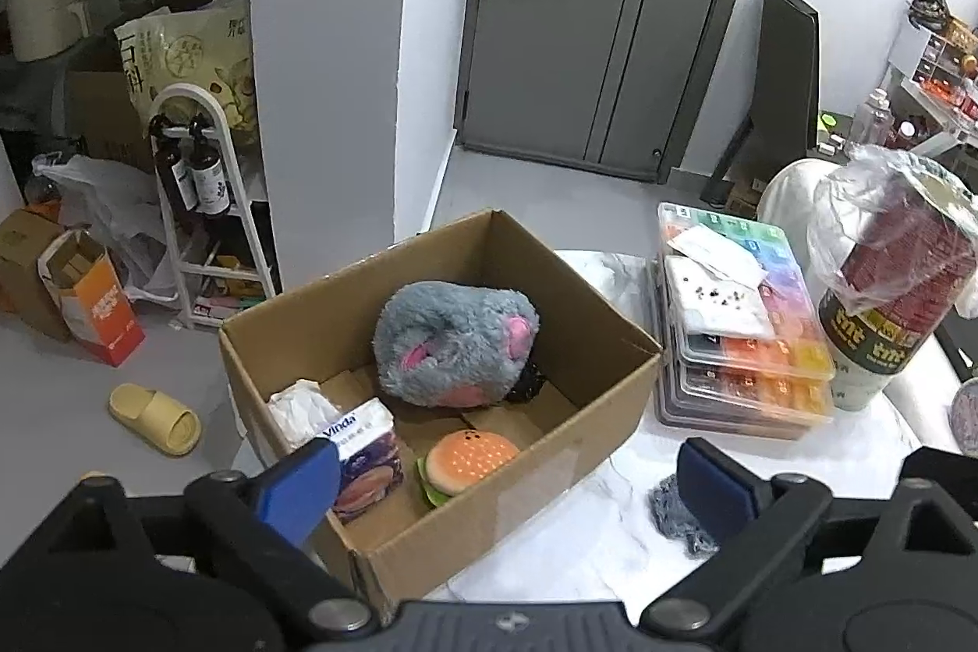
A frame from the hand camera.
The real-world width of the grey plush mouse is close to 97 millimetres.
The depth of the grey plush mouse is 336 millimetres.
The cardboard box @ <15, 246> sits 983 millimetres from the camera.
